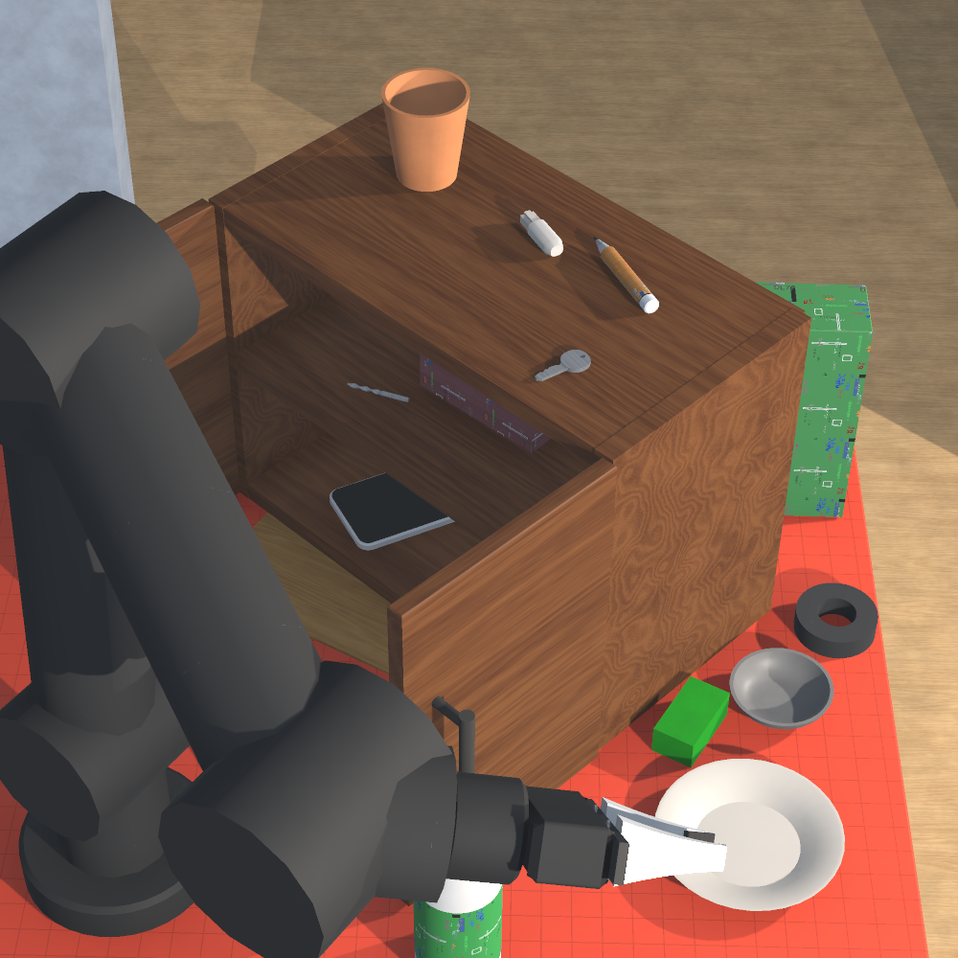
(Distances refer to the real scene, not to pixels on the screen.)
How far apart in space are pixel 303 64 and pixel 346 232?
89.14 inches

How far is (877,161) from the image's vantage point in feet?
12.178

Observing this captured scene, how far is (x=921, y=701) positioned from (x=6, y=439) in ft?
5.896

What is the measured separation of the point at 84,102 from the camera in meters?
2.944

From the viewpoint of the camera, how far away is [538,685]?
1.610 metres

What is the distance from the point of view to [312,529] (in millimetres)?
1903

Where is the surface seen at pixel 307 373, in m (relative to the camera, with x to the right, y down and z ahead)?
(-0.140, -0.086, 1.825)

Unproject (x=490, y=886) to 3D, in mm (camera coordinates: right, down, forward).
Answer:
(8, 276, 1520)

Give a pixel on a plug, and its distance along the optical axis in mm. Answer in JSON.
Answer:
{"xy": [541, 234], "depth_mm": 1698}

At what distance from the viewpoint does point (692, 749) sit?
172.7 centimetres

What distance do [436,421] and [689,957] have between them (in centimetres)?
46.4

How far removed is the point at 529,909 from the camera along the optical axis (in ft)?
5.394

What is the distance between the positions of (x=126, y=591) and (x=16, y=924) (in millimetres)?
520

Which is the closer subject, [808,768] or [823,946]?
[823,946]

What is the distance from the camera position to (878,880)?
65.55 inches

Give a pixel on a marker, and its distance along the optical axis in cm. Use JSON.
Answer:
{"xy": [627, 277], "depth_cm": 166.3}

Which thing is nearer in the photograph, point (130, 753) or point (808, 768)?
point (130, 753)

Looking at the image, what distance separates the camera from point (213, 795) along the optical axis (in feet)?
3.682

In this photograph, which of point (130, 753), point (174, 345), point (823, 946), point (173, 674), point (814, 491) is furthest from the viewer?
point (814, 491)
